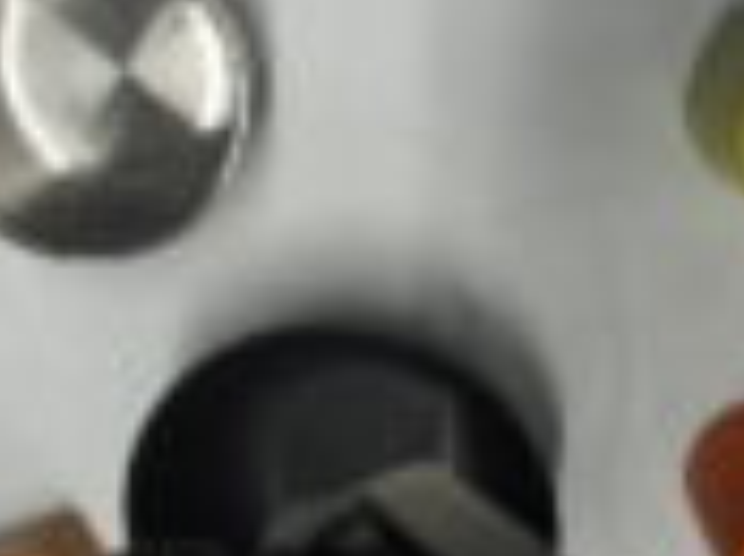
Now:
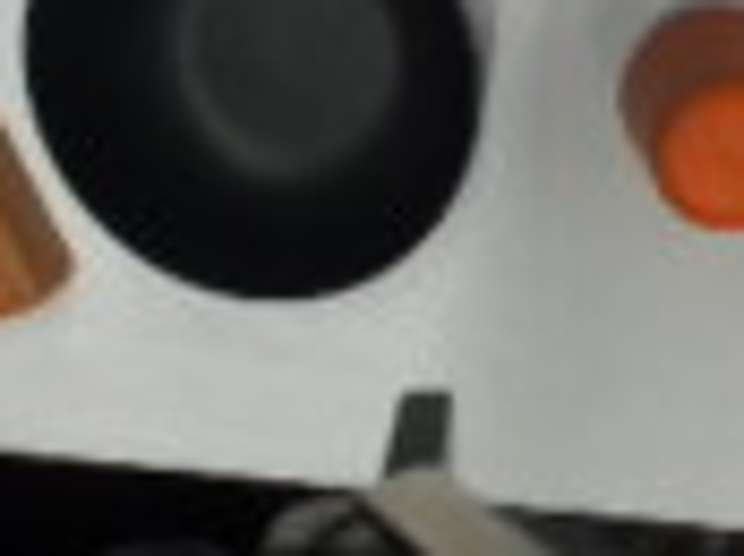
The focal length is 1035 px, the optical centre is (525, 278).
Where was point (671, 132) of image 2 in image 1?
out of view
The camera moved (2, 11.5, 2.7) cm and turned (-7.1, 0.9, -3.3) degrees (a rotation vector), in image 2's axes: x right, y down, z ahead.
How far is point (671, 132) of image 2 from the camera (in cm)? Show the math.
Match in image 1: out of view, so can't triangulate
Depth ~ 37.0 cm
